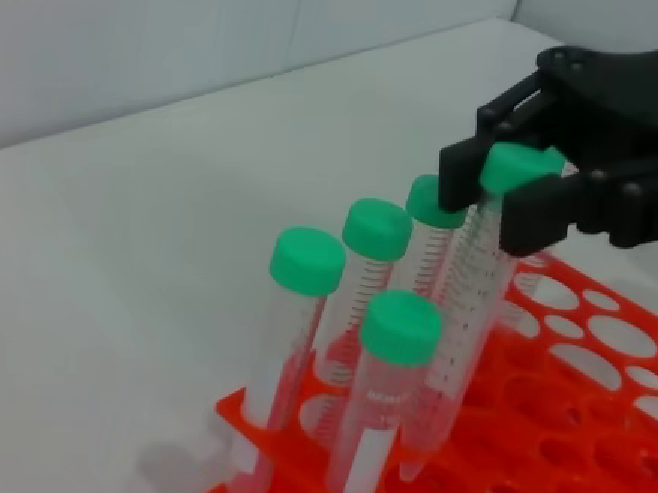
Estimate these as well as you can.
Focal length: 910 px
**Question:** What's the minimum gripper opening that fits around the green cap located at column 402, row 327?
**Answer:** 1.9 centimeters

